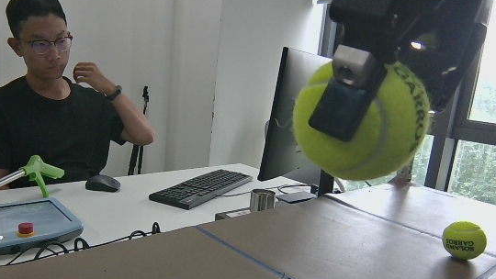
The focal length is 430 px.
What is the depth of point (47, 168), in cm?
119.1
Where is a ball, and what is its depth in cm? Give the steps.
Position in the image: (464, 238)
Edge pixels: (464, 221), (464, 259)
Span in pixels = 259 - 221 = 38 px
True span ≈ 6.3 cm
Distance = focal length · true span / span in pixels = 430 · 6.3 / 38 = 71.3 cm
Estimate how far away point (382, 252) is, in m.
0.75
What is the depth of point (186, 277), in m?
0.60
